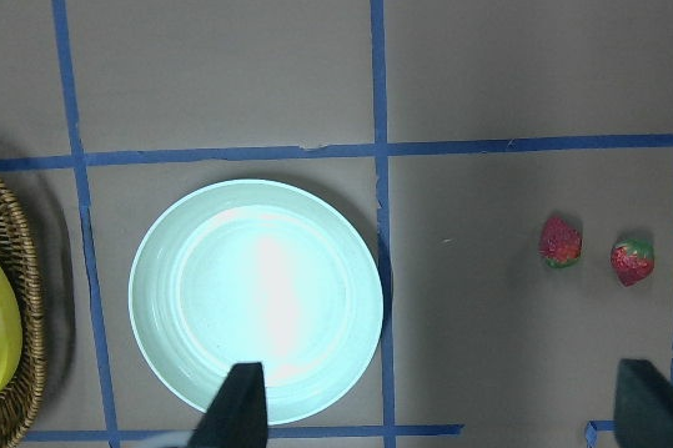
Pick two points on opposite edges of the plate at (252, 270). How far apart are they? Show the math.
Actual span ≈ 19.8 cm
Edge pixels: (130, 275), (381, 323)
Apparent span = √((381 − 130)² + (323 − 275)²) = 256 px
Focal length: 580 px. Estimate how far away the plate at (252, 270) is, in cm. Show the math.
Distance = focal length × actual span / apparent span = 580 × 19.8 / 256 = 44.9 cm
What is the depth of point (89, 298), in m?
0.474
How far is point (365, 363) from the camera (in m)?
0.460
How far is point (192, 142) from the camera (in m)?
0.448
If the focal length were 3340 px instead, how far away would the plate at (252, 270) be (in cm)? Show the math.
Distance = focal length × actual span / apparent span = 3340 × 19.8 / 256 = 258.3 cm
